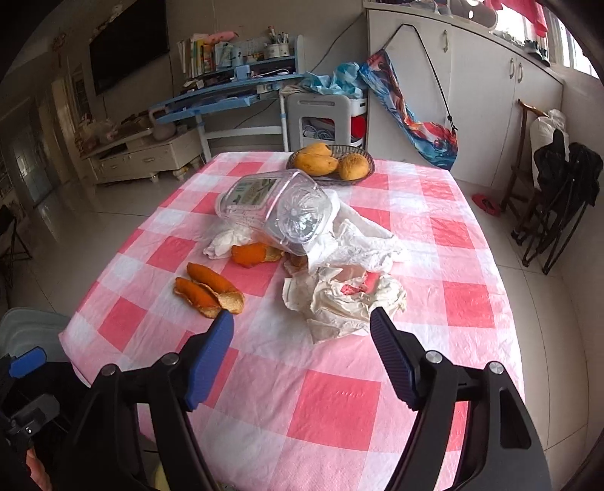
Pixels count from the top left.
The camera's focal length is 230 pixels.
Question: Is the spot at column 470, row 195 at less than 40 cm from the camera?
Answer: no

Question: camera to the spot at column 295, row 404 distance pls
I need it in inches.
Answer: 5.4

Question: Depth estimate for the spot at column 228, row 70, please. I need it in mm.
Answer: 1043

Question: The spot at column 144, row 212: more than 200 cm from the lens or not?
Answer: no

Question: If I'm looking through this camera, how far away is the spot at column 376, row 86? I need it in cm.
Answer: 80.6

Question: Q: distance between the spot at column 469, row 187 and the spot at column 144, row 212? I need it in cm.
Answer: 192.8

